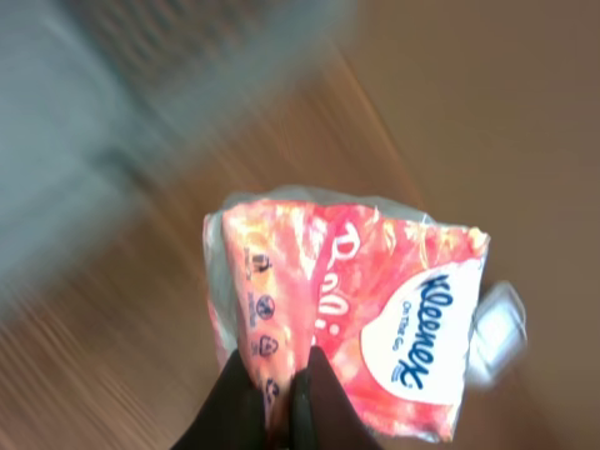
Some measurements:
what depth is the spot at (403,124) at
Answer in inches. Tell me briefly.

The spot at (403,124) lies at roughly 24.5 in from the camera.

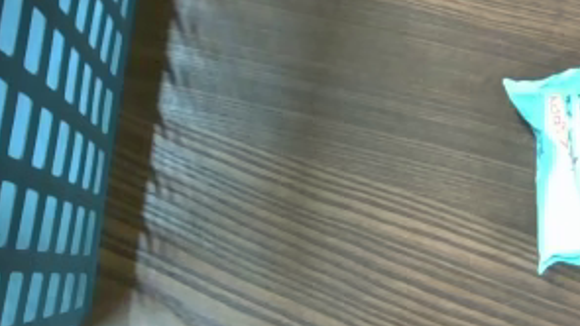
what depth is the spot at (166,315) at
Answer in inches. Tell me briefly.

The spot at (166,315) lies at roughly 15.9 in from the camera.

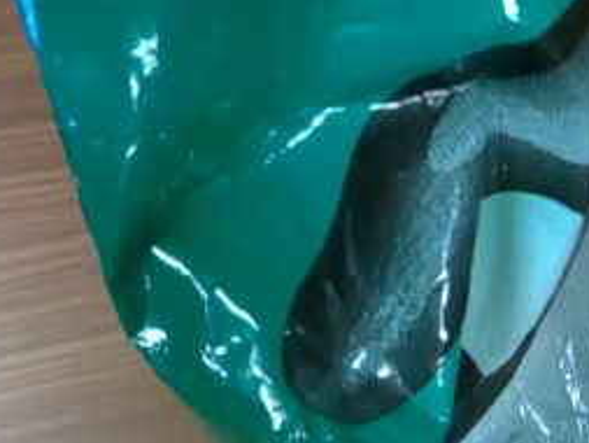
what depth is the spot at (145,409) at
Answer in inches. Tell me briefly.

The spot at (145,409) lies at roughly 8.0 in from the camera.

